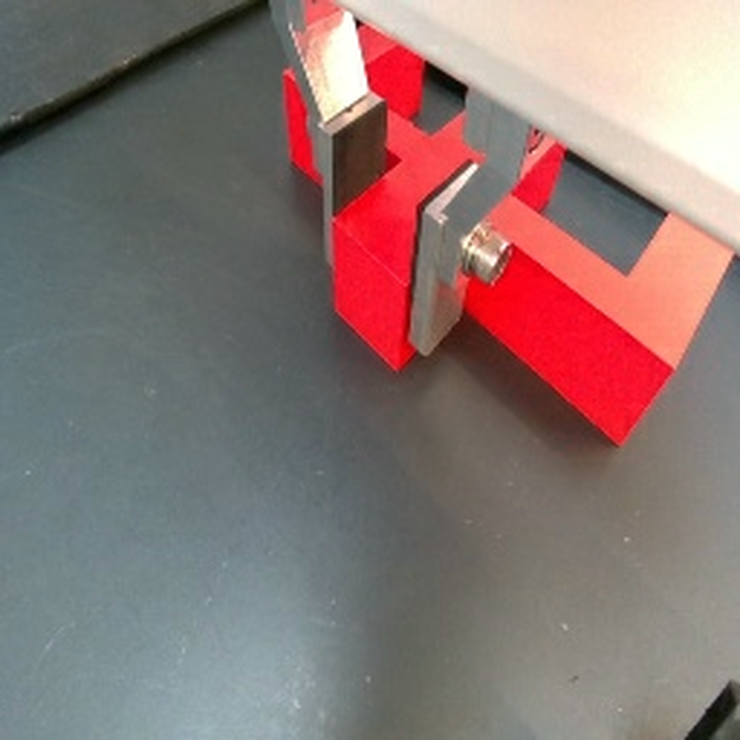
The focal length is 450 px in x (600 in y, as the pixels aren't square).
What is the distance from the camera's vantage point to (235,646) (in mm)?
110

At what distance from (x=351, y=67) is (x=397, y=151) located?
35 millimetres

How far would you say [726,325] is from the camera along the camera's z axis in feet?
0.535

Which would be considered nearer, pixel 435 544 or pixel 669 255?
pixel 435 544

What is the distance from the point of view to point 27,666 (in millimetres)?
106

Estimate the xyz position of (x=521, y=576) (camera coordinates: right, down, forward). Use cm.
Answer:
(4.3, 4.1, 12.0)

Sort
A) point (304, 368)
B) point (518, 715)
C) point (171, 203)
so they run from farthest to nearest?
point (171, 203), point (304, 368), point (518, 715)

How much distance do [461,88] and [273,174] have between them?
10.9 cm

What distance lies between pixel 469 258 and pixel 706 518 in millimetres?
89

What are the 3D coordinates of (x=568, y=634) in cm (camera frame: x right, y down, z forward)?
(5.2, 4.9, 11.3)

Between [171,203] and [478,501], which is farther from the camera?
[171,203]

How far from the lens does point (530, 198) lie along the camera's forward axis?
179 mm

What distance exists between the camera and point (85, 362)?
0.480ft

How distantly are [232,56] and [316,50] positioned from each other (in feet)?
0.460

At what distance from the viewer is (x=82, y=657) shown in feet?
0.352

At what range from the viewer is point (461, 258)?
0.118 meters

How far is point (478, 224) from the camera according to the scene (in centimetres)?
11.5

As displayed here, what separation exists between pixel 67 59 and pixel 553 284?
0.727 ft

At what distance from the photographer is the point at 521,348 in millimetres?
152

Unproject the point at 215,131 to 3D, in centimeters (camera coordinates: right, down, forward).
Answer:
(-6.7, -8.4, 20.8)

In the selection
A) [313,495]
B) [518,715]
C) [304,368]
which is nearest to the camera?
[518,715]

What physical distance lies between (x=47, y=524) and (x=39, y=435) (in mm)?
24

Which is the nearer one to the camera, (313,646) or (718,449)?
(313,646)
